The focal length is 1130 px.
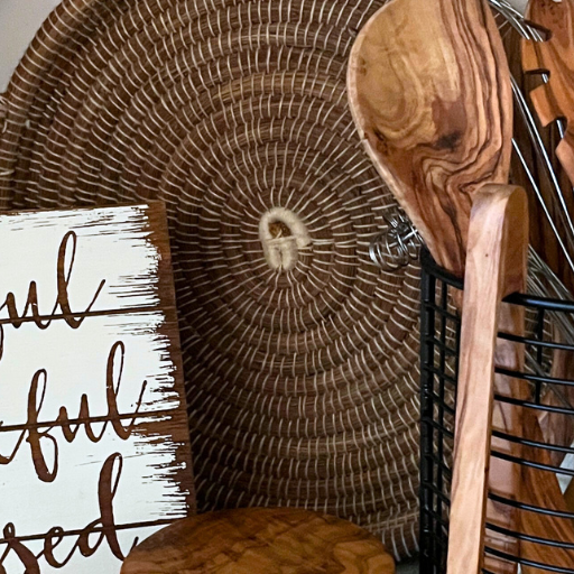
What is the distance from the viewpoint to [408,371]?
2.35ft

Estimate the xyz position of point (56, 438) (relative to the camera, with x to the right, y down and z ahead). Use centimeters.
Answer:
(-13, 9, 64)

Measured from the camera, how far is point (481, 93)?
1.67 ft

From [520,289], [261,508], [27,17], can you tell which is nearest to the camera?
[520,289]

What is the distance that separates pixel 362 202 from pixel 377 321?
3.0 inches

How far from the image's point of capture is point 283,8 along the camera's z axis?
684mm

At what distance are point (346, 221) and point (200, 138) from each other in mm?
104

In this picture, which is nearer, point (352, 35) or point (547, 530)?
point (547, 530)

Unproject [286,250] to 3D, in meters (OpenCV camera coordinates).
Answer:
(0.00, -0.02, 0.70)

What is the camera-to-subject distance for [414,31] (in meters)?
0.51

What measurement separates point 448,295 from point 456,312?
0.08ft

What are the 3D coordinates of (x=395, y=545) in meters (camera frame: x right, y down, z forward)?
(0.07, 0.17, 0.74)

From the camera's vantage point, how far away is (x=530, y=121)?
56cm

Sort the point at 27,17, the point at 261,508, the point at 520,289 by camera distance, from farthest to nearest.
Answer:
the point at 27,17 → the point at 261,508 → the point at 520,289

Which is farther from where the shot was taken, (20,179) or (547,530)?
(20,179)

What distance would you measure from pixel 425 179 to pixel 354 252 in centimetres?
19

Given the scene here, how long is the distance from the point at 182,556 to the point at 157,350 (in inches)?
5.2

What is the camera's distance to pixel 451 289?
0.64m

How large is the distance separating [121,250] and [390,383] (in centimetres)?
19

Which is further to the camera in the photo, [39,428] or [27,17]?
[27,17]

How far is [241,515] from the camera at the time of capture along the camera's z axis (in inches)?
24.3

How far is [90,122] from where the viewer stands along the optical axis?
71 centimetres

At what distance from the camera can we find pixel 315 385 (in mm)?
722
